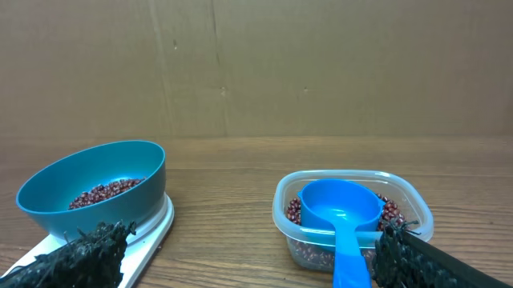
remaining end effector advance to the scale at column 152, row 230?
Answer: Around 0.186 meters.
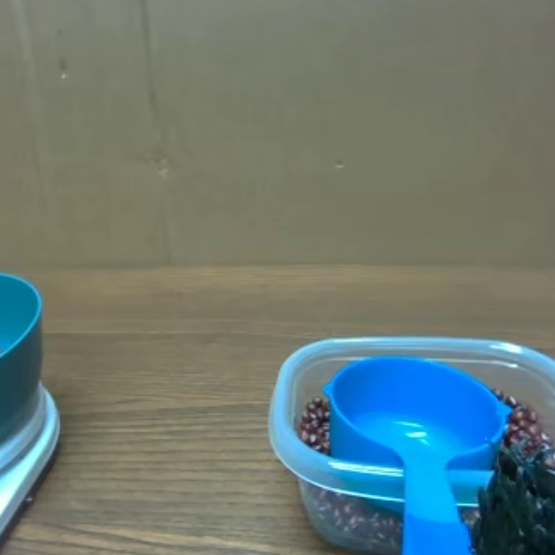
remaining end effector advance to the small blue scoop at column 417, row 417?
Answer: Around 0.183 meters.
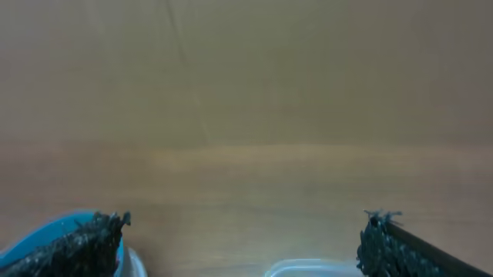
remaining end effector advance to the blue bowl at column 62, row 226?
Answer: Around 0.175 meters.
